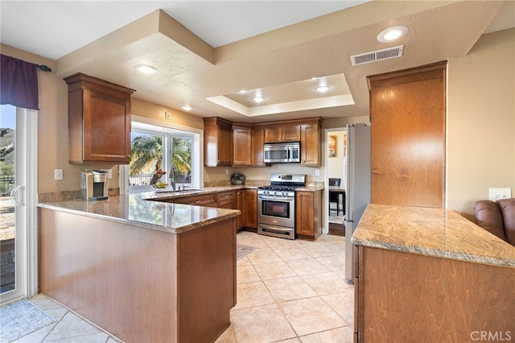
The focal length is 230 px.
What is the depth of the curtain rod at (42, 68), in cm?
227.7
